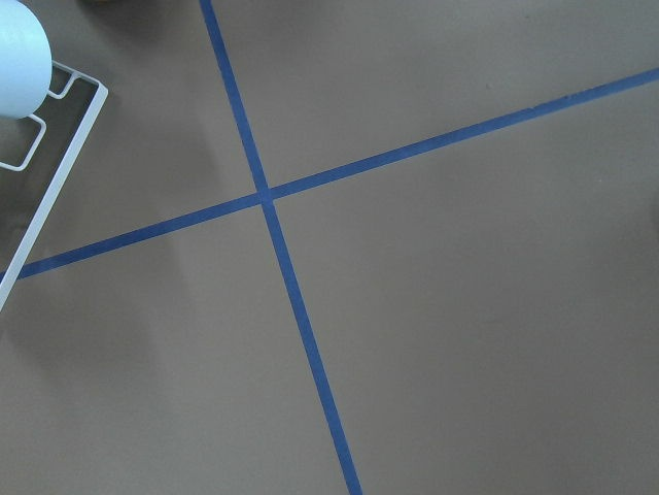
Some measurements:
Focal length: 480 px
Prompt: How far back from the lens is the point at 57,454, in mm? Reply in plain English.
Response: About 372 mm.

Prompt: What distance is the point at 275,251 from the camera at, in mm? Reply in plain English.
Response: The depth is 388 mm.

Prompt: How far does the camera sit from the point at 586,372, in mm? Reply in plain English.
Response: Roughly 380 mm from the viewpoint.

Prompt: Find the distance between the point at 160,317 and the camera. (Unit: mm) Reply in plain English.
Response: 382 mm or so.

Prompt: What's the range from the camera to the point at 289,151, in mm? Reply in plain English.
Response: 395 mm.

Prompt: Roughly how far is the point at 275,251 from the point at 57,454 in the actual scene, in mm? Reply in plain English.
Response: Roughly 232 mm.

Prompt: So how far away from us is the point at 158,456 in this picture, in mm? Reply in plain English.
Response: The point at 158,456 sits about 373 mm away.

